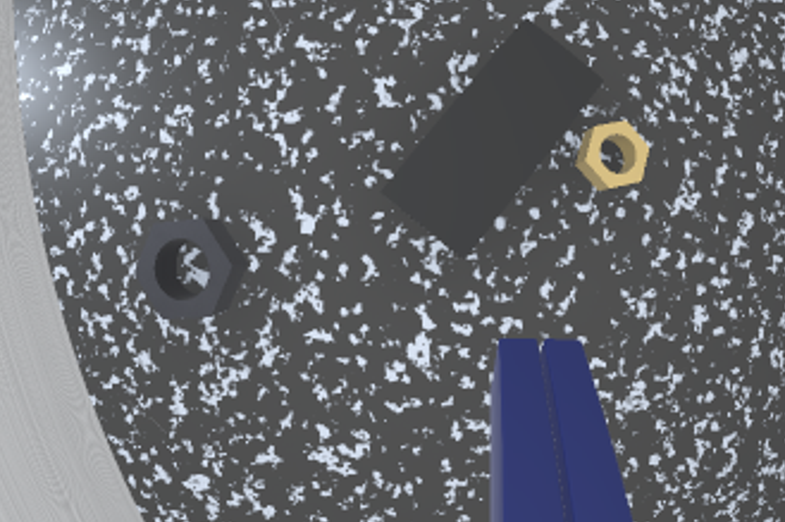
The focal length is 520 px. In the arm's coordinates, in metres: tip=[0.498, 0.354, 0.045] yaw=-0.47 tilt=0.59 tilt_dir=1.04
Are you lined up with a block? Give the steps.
Block: at (492, 139)
Going straight down, the gripper lands at: (464, 290)
Gap right in the image ≈ 0.007 m
Gap up in the image ≈ 0.057 m
Image right, in the arm's axes = (cos(yaw), sin(yaw)) = (cos(-0.47), sin(-0.47)) = (0.892, -0.453)
Image up, in the arm's axes = (-sin(yaw), cos(yaw)) = (0.453, 0.892)
Move = gap right × image right + gap up × image up = 0.007 × (0.892, -0.453) + 0.057 × (0.453, 0.892) = (0.032, 0.048) m
Goal = tip + move = (0.498, 0.354) + (0.032, 0.048) = (0.530, 0.402) m
Distance to move = √(0.032² + 0.048²) = 0.058 m
Lined up (within 0.02 m)? 0.058 ≥ 0.02, so no
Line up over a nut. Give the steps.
Nut: at (628, 148)
Going straight down, the gripper lands at: (464, 290)
Gap right in the image ≈ 0.068 m
Gap up in the image ≈ 0.061 m
Image right, in the arm's axes = (cos(yaw), sin(yaw)) = (cos(-0.47), sin(-0.47)) = (0.892, -0.453)
Image up, in the arm's axes = (-sin(yaw), cos(yaw)) = (0.453, 0.892)
Move = gap right × image right + gap up × image up = 0.068 × (0.892, -0.453) + 0.061 × (0.453, 0.892) = (0.088, 0.024) m
Goal = tip + move = (0.498, 0.354) + (0.088, 0.024) = (0.586, 0.378) m
Distance to move = √(0.088² + 0.024²) = 0.091 m
Lined up before the move (within 0.02 m)? 0.091 ≥ 0.02, so no
